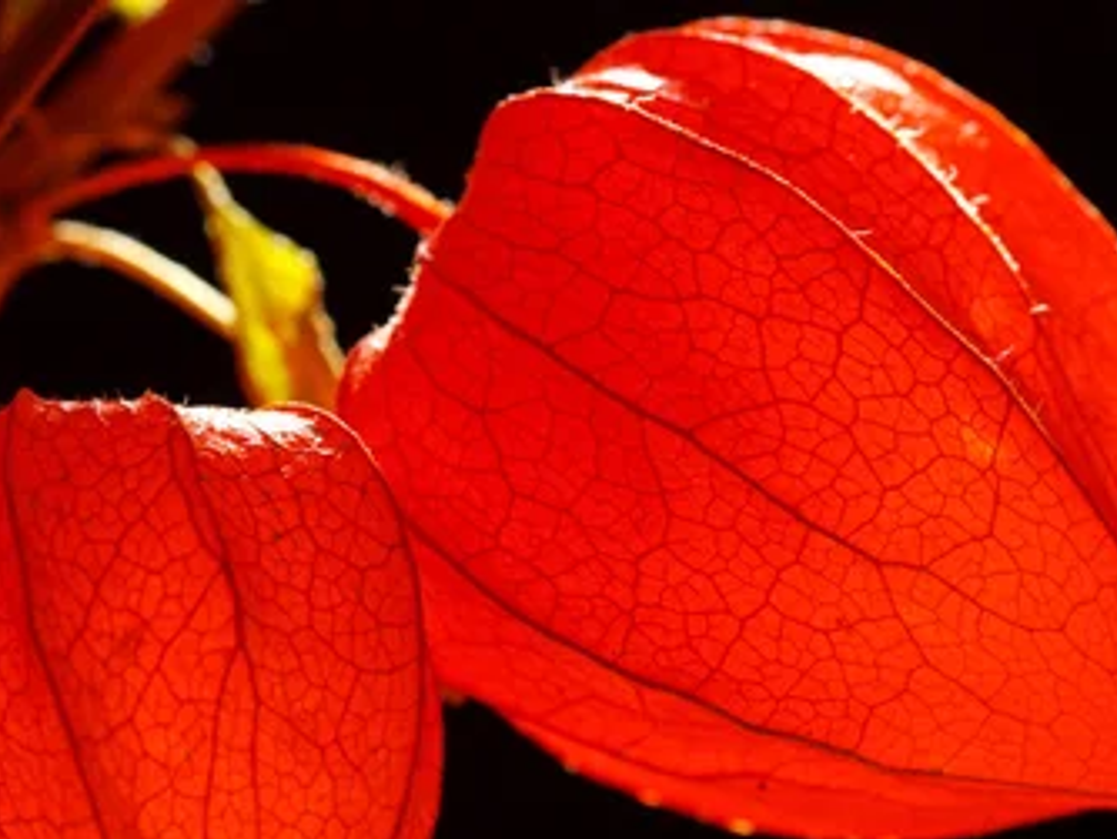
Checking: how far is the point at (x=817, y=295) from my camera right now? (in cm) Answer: Approximately 17.5 cm.
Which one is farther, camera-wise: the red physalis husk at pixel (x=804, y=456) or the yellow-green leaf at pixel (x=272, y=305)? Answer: The yellow-green leaf.
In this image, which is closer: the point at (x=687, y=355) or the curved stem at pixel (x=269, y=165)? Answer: The point at (x=687, y=355).
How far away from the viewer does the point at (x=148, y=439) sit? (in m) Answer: Approximately 0.167 m.
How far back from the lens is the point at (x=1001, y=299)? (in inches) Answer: Approximately 7.1 in.
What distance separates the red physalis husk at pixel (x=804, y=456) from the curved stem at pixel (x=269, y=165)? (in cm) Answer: Approximately 4.3 cm.
